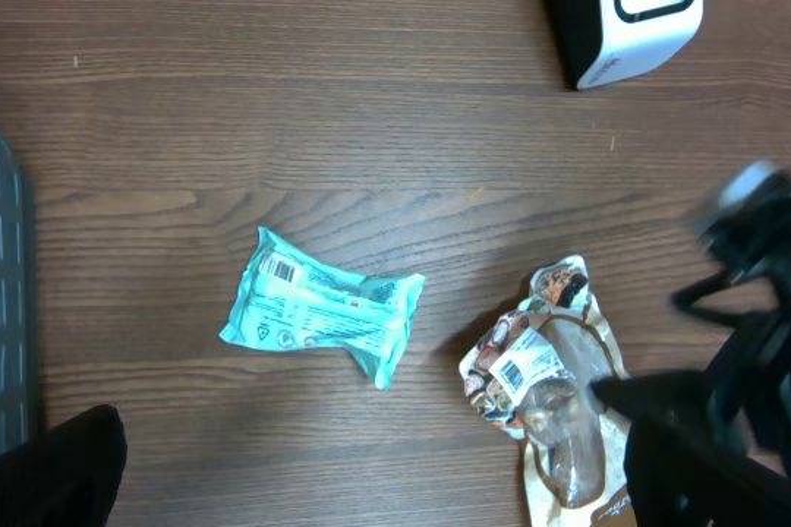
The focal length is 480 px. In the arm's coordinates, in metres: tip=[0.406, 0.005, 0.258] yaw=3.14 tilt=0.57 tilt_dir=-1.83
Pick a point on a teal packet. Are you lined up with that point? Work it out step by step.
Teal packet: pixel (309, 306)
Going straight down, the gripper lands at: (311, 346)
Gap right in the picture ≈ -0.002 m
Gap up in the picture ≈ 0.027 m
Picture right, in the arm's axes = (cos(yaw), sin(yaw)) = (cos(3.14), sin(3.14)) = (-1.000, 0.002)
Picture up, in the arm's axes = (-sin(yaw), cos(yaw)) = (-0.002, -1.000)
Move = gap right × picture right + gap up × picture up = -0.002 × (-1.000, 0.002) + 0.027 × (-0.002, -1.000) = (0.002, -0.027) m
Goal = tip + move = (0.406, 0.005) + (0.002, -0.027) = (0.408, -0.022) m
Length of the move = √(0.002² + (-0.027)²) = 0.027 m
Lined up (within 0.02 m)? 0.027 ≥ 0.02, so no
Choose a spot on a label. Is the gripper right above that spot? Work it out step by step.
Label: pixel (528, 363)
Going straight down, the gripper lands at: (311, 346)
Gap right in the picture ≈ 0.142 m
Gap up in the picture ≈ -0.010 m
Picture right, in the arm's axes = (cos(yaw), sin(yaw)) = (cos(3.14), sin(3.14)) = (-1.000, 0.002)
Picture up, in the arm's axes = (-sin(yaw), cos(yaw)) = (-0.002, -1.000)
Move = gap right × picture right + gap up × picture up = 0.142 × (-1.000, 0.002) + (-0.010) × (-0.002, -1.000) = (-0.142, 0.010) m
Goal = tip + move = (0.406, 0.005) + (-0.142, 0.010) = (0.264, 0.015) m
Length of the move = √((-0.142)² + 0.010²) = 0.142 m
Lined up (within 0.02 m)? 0.142 ≥ 0.02, so no
